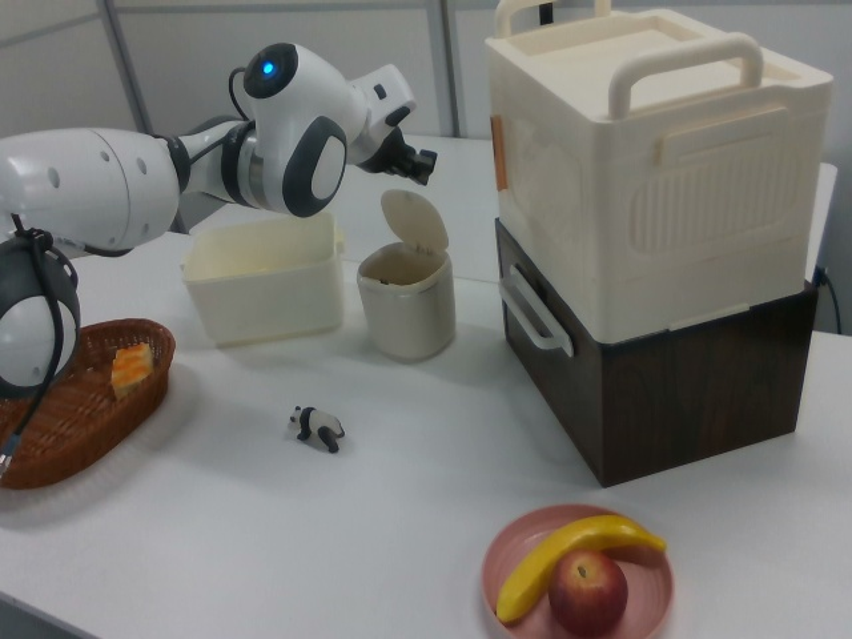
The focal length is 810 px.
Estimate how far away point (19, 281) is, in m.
0.572
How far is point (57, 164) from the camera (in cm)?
63.6
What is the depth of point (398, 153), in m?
1.035
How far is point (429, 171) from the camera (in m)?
1.066
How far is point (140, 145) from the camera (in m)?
0.700
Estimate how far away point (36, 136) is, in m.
0.649
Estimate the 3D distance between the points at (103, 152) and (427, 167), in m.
0.479
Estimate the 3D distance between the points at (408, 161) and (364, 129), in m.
0.117
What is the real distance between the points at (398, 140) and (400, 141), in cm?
0.3
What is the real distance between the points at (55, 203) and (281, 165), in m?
0.281
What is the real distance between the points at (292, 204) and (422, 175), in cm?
26.9
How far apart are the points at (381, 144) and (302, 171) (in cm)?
16.6
